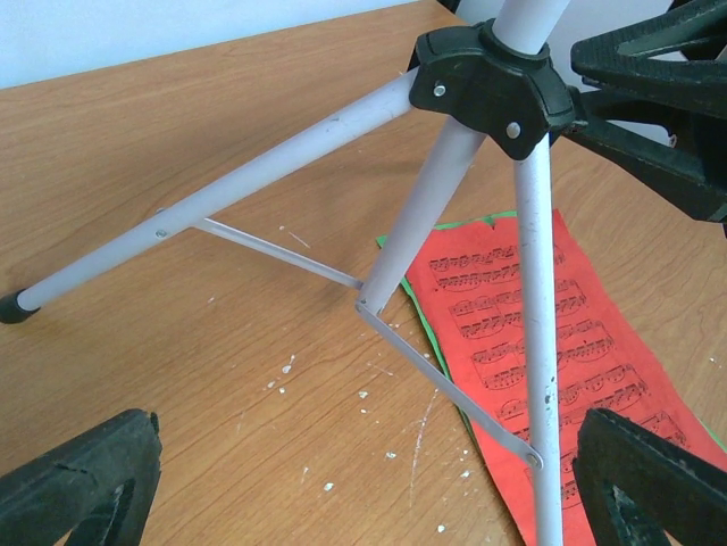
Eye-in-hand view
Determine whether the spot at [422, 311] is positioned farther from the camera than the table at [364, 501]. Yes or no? Yes
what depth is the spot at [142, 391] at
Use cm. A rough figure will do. Around 29 cm
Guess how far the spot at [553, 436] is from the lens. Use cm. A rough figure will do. Around 20 cm
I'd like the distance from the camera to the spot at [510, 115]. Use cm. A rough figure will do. Around 17 cm
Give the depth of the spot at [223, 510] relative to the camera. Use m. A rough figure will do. Around 0.27 m
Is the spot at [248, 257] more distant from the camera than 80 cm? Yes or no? No
